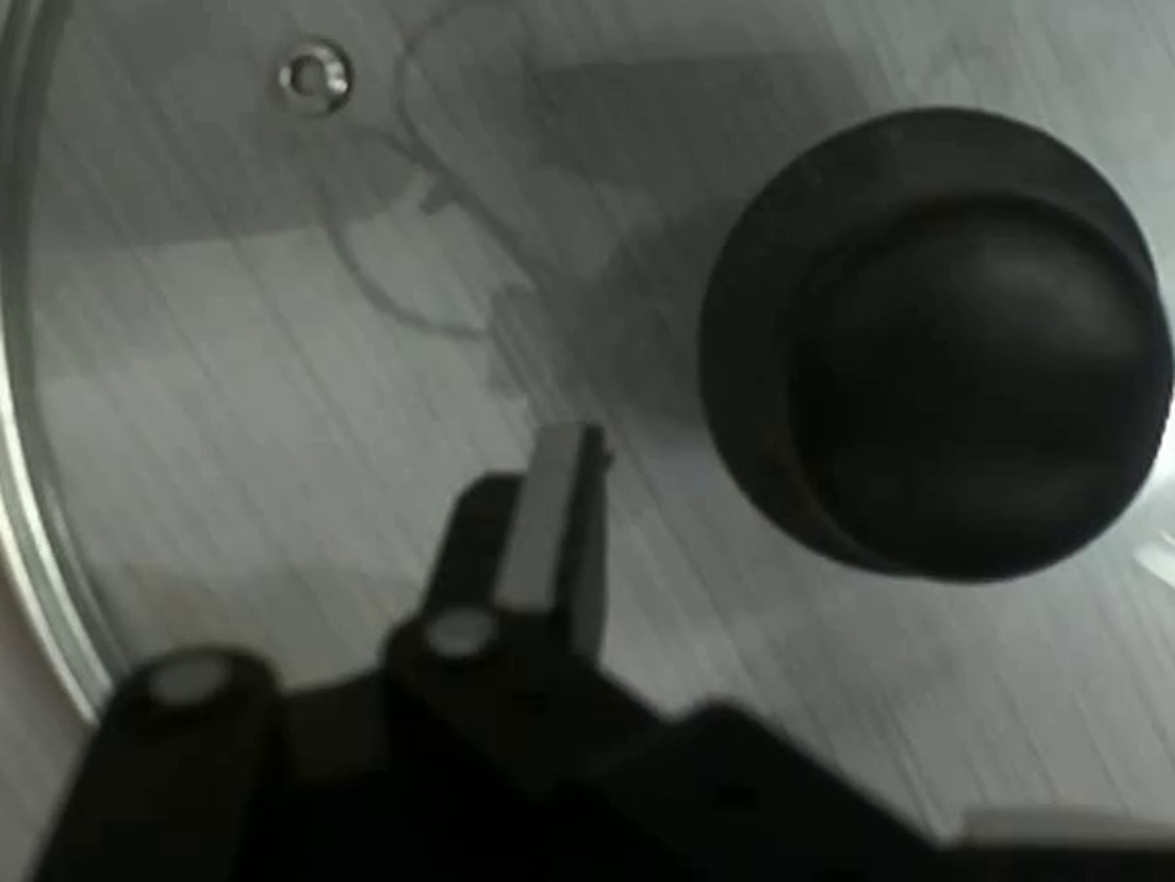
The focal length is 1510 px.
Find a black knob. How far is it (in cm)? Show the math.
Pixel: (931, 323)
Edges: (701, 346), (1169, 346)
Apparent size = 1169 − 701 = 468 px
Physical size ≈ 5.4 cm
Distance = focal length × physical size / apparent size = 1510 × 5.4 / 468 = 17.4 cm
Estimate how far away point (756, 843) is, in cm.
8.7
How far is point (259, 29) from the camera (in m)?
0.206
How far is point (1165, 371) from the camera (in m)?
0.168
